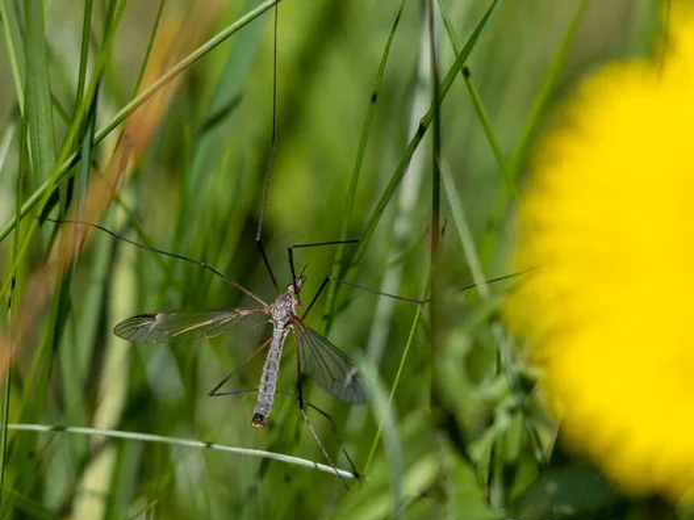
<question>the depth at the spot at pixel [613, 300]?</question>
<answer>0.146 m</answer>
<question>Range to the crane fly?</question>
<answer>0.194 m</answer>
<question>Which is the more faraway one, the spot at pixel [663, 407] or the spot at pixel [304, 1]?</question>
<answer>The spot at pixel [304, 1]</answer>
